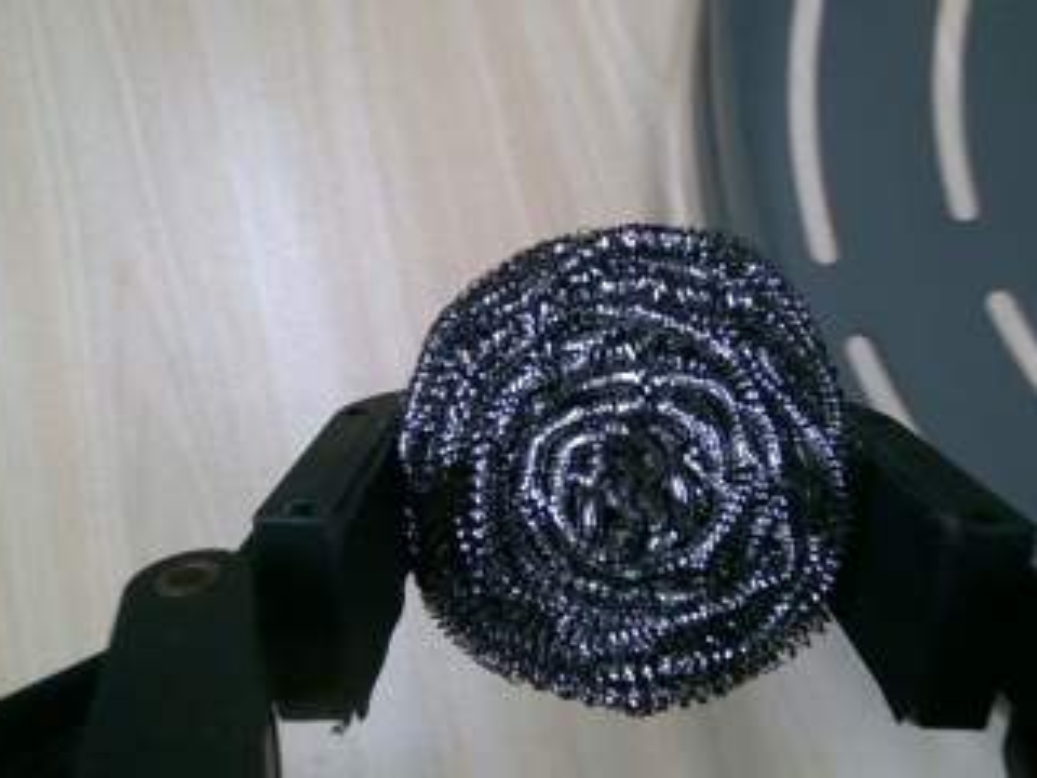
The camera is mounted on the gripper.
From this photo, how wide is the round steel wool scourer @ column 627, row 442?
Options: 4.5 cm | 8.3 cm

4.5 cm

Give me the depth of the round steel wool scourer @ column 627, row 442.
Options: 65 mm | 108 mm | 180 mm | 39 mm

65 mm

